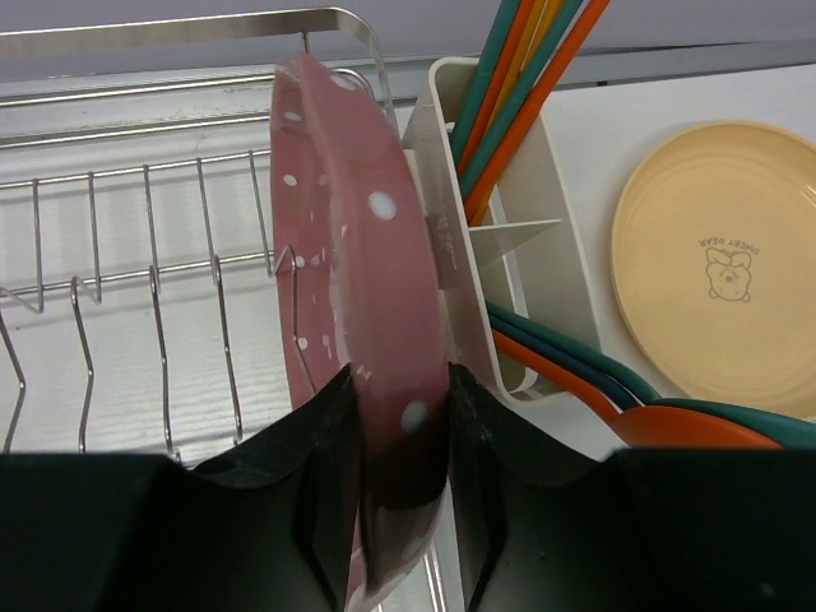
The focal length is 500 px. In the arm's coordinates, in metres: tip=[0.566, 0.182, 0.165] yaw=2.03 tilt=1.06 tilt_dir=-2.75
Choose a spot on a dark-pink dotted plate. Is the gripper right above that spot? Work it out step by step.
Dark-pink dotted plate: pixel (364, 255)
Spot straight below the gripper: (403, 374)
Error right in the picture ≈ -0.012 m
Error up in the picture ≈ 0.023 m
Picture right, in the arm's axes = (cos(yaw), sin(yaw)) = (cos(2.03), sin(2.03)) = (-0.443, 0.896)
Picture up, in the arm's axes = (-sin(yaw), cos(yaw)) = (-0.896, -0.443)
Move = error right × picture right + error up × picture up = -0.012 × (-0.443, 0.896) + 0.023 × (-0.896, -0.443) = (-0.015, -0.021) m
New position = tip + move = (0.566, 0.182) + (-0.015, -0.021) = (0.551, 0.161) m
Distance to move = √((-0.015)² + (-0.021)²) = 0.026 m
Lined up (within 0.02 m)? 0.026 ≥ 0.02, so no
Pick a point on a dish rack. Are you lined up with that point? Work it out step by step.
Dish rack: pixel (191, 28)
Spot straight below the gripper: (403, 374)
Error right in the picture ≈ -0.084 m
Error up in the picture ≈ 0.145 m
Picture right, in the arm's axes = (cos(yaw), sin(yaw)) = (cos(2.03), sin(2.03)) = (-0.443, 0.896)
Picture up, in the arm's axes = (-sin(yaw), cos(yaw)) = (-0.896, -0.443)
Move = error right × picture right + error up × picture up = -0.084 × (-0.443, 0.896) + 0.145 × (-0.896, -0.443) = (-0.093, -0.139) m
New position = tip + move = (0.566, 0.182) + (-0.093, -0.139) = (0.473, 0.043) m
Distance to move = √((-0.093)² + (-0.139)²) = 0.167 m
Lined up (within 0.02 m)? 0.167 ≥ 0.02, so no
